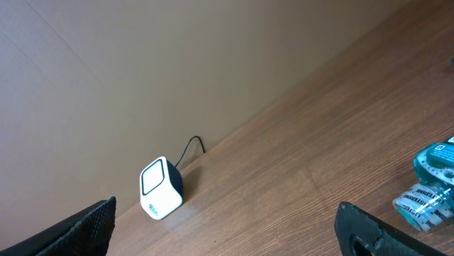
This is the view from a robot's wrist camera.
Sideways move to line up with the blue bottle at 424,203, please.

16.1 cm right

Suppose you drive the end effector forward by 5 cm. Would you still come up short of the blue bottle at 424,203? Return a boolean.

true

